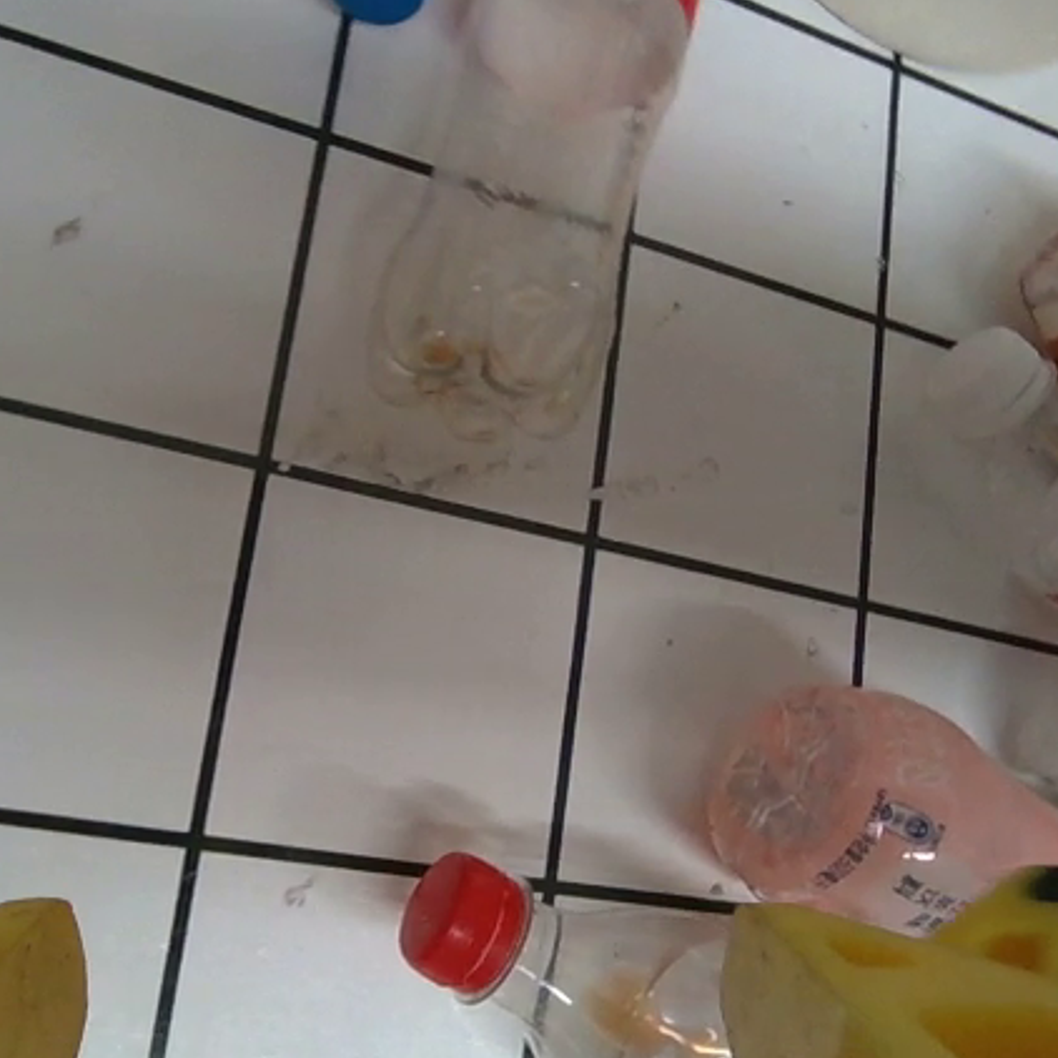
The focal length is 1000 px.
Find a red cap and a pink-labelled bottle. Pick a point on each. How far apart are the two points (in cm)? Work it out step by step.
Red cap: pixel (462, 926), depth ≈ 22.4 cm
Pink-labelled bottle: pixel (853, 806), depth ≈ 23.6 cm
Offset across the image ≈ 9.8 cm
Depth offset = 23.6 − 22.4 = 1.2 cm
Distance = √(offset across the image² + depth offset²) = √(9.8² + 1.2²) = 9.9 cm
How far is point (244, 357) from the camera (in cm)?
27.0
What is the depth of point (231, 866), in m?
0.252
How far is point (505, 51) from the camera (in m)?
0.307
